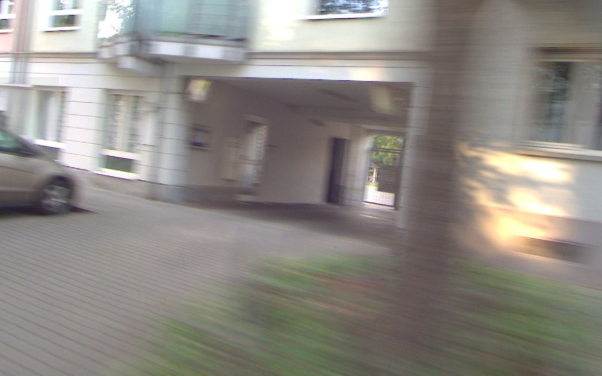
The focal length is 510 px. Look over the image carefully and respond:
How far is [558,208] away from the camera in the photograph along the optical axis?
24.1 ft

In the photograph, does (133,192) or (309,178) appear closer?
(133,192)

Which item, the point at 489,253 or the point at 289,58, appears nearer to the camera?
the point at 489,253

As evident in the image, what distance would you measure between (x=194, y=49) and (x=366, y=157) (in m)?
11.8

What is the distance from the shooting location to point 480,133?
83.2 inches

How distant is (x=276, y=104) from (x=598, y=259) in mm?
9505

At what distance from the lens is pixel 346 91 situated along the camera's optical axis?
1124 centimetres

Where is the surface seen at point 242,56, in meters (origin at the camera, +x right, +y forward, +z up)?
(-1.15, 9.96, 2.48)

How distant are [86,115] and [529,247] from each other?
10.3m

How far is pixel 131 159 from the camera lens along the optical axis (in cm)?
1190

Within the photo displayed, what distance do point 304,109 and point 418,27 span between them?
43.8 ft

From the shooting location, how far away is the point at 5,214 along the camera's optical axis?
27.0 feet

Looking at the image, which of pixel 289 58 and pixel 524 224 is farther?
pixel 289 58

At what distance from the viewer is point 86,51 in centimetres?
1260

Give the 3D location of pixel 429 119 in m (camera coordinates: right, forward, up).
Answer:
(0.54, 2.16, 0.28)

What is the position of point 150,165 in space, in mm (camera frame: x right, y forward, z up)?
(-3374, 11404, 494)

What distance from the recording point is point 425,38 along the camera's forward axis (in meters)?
2.17

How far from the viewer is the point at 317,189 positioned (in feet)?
57.0

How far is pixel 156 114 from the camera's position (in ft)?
36.9

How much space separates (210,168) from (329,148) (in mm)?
6205

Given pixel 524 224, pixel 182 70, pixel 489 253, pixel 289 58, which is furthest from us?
pixel 182 70

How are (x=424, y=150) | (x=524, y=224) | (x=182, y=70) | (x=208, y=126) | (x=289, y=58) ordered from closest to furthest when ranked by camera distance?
(x=424, y=150) < (x=524, y=224) < (x=289, y=58) < (x=182, y=70) < (x=208, y=126)

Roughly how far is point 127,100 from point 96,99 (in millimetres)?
945
